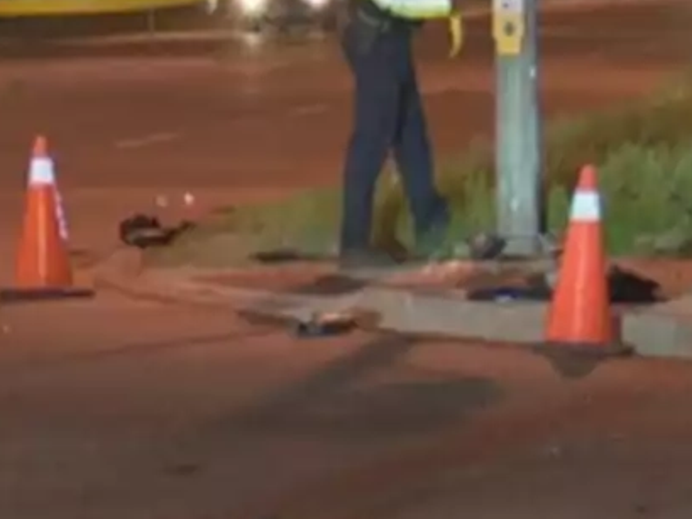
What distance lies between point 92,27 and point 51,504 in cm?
5701

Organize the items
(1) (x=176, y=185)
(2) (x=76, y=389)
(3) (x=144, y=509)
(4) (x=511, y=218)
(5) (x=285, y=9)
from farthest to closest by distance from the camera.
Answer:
1. (5) (x=285, y=9)
2. (1) (x=176, y=185)
3. (4) (x=511, y=218)
4. (2) (x=76, y=389)
5. (3) (x=144, y=509)

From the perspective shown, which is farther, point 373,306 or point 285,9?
point 285,9

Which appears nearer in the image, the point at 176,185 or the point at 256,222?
the point at 256,222

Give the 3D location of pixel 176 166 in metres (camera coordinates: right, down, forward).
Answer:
(-1.36, -0.75, 25.66)

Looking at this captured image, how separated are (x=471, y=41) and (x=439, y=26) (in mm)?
3816

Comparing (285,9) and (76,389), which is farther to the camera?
(285,9)

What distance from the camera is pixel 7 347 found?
1456 centimetres

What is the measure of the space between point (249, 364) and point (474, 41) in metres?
41.2

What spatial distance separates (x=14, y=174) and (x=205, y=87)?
44.9ft

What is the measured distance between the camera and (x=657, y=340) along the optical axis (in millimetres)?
13982

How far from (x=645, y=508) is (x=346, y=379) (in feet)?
10.8

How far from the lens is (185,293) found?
16.4m

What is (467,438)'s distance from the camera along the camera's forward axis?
1169cm

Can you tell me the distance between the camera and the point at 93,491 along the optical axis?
1061cm

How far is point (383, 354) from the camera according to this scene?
14.1 m

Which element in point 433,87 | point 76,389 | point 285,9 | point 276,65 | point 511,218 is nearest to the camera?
point 76,389

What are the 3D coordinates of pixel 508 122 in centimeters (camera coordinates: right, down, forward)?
(83, -70, 1630)

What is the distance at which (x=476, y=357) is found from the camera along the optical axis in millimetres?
13951

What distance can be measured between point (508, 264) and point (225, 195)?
23.0 feet

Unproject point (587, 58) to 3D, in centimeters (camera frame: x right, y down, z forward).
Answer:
(345, -287, 4539)

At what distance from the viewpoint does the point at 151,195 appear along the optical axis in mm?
22926

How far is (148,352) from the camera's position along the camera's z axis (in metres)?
14.3
